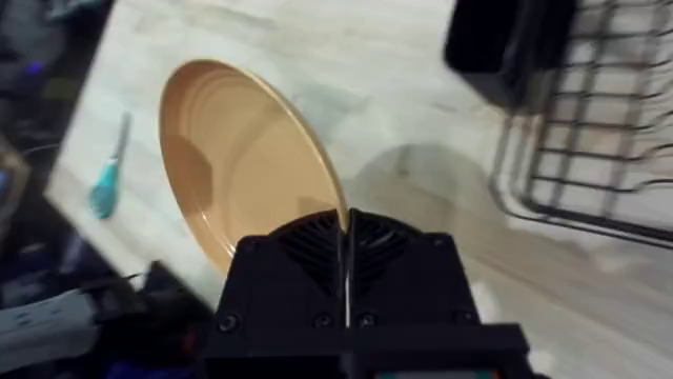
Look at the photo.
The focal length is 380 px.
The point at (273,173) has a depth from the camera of 21.9 centimeters.
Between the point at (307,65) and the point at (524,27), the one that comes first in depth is the point at (524,27).
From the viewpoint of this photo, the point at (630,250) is 33.9 centimeters away.
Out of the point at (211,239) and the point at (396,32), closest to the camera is the point at (211,239).
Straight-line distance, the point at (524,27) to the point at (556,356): 29.2 centimeters.
